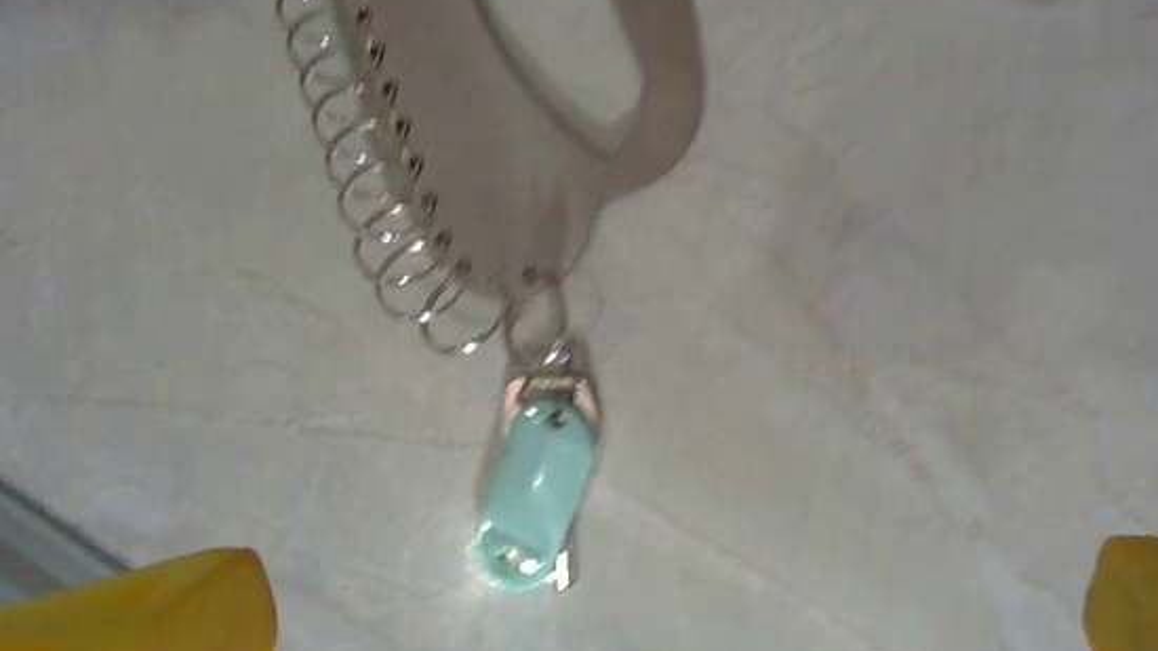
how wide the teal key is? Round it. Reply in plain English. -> About 2 centimetres, judging by the image.
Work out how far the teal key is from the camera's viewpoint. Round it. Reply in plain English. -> The depth is 20 centimetres.
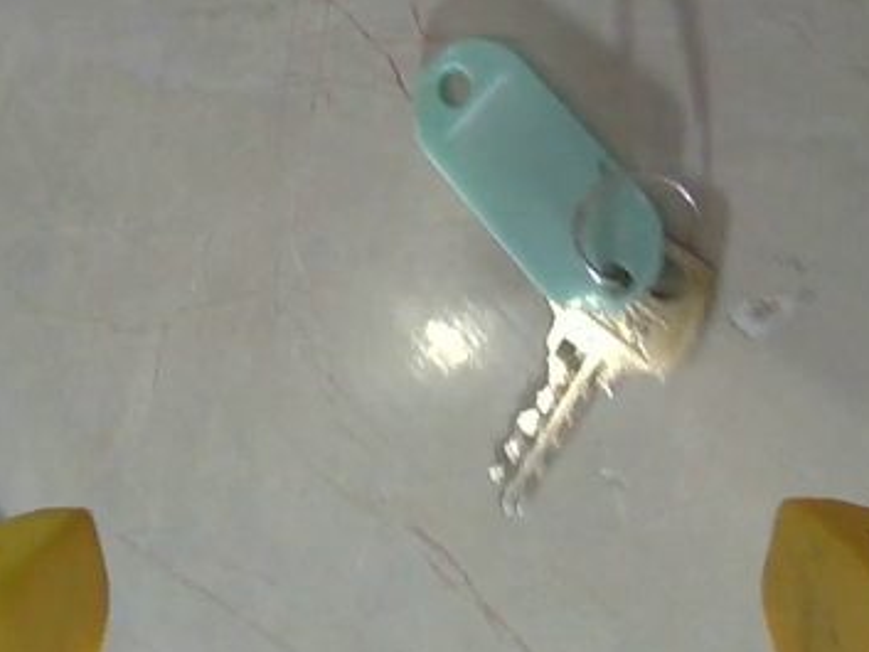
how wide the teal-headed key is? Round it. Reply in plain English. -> About 2 centimetres, judging by the image.
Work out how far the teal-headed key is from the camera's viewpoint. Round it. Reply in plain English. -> The depth is 15 centimetres.
